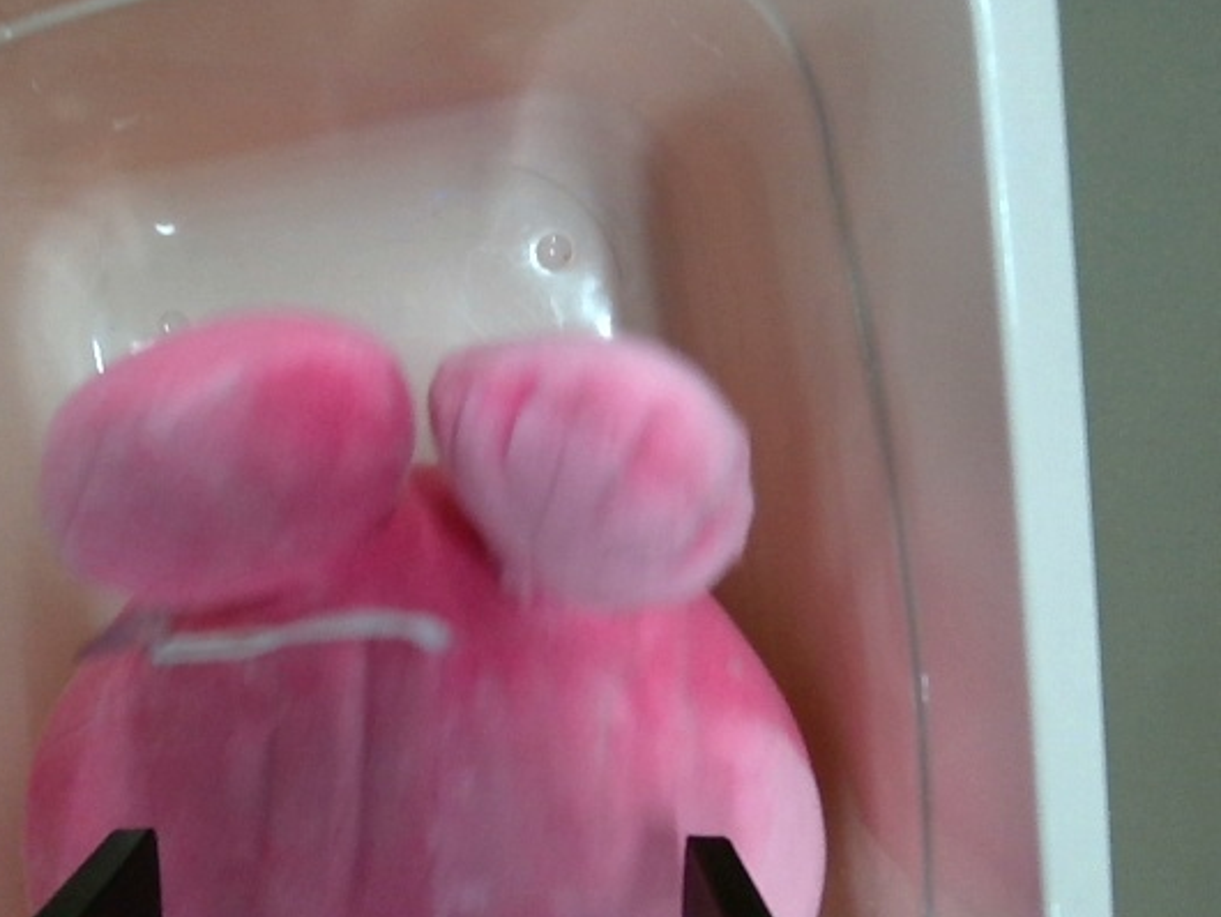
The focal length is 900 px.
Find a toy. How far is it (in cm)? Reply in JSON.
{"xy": [425, 713], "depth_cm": 17.0}
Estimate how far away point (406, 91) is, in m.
0.24
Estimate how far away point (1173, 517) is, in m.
0.28
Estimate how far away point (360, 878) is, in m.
0.17
